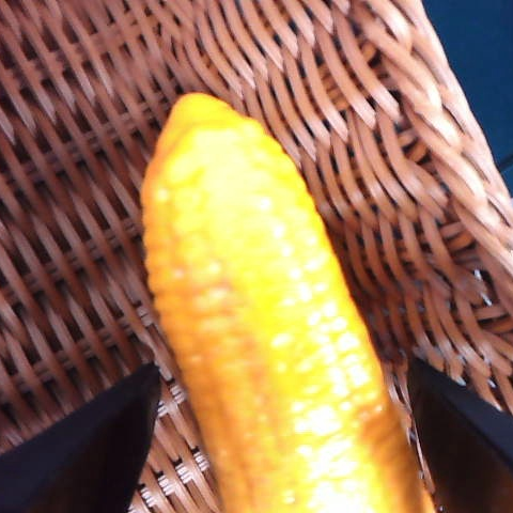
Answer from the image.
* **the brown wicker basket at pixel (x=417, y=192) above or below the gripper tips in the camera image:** above
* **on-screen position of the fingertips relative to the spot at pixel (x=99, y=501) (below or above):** above
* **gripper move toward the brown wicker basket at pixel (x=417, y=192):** 0.029 m to the right, 0.046 m up, 0.003 m forward
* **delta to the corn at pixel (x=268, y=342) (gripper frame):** 0.005 m to the left, 0.019 m up, 0.017 m back
